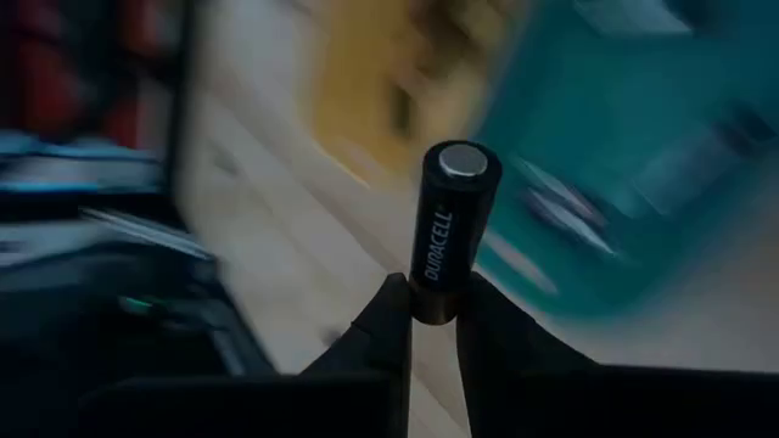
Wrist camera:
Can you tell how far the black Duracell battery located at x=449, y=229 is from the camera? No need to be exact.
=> Roughly 0.08 m
